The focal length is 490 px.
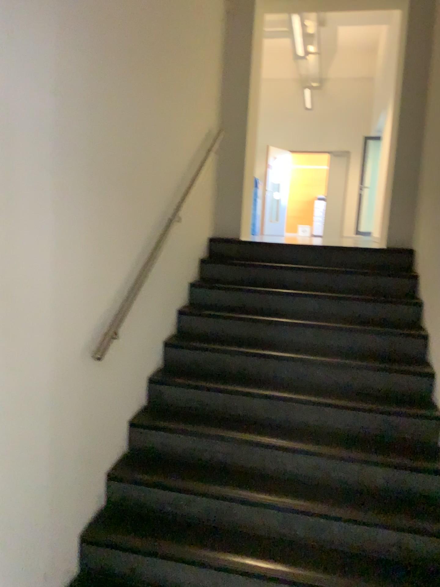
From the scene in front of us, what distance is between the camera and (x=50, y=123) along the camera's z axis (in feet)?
5.55

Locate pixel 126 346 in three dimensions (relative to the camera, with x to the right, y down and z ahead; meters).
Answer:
(-0.48, 0.31, 2.54)

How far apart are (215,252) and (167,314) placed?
3.21ft

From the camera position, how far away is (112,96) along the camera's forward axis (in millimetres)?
2137

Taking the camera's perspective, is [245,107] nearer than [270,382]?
No

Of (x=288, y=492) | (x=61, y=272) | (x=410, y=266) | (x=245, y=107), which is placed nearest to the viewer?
(x=61, y=272)

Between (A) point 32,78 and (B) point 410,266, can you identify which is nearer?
(A) point 32,78

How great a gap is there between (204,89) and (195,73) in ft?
0.85

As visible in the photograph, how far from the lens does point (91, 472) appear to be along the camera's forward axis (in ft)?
7.47

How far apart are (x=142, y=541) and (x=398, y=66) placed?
3.87 meters

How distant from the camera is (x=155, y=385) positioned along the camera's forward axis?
2.97m

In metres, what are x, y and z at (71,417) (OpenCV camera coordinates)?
(-0.61, 0.54, 2.02)

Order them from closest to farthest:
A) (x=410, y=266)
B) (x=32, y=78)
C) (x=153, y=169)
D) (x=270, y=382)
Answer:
1. (x=32, y=78)
2. (x=153, y=169)
3. (x=270, y=382)
4. (x=410, y=266)

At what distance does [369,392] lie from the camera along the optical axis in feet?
9.41

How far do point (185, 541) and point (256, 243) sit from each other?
8.39 feet

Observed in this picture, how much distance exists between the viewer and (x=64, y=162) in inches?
71.1

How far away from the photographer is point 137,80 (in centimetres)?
239

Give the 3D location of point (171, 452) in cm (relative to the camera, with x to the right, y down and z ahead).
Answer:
(-25, 89, 263)

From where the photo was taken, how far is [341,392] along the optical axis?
2885 mm

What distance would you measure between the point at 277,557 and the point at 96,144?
1.93 meters

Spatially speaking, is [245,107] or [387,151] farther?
[245,107]

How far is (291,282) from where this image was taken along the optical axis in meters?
3.75

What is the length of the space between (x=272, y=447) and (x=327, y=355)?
29.4 inches
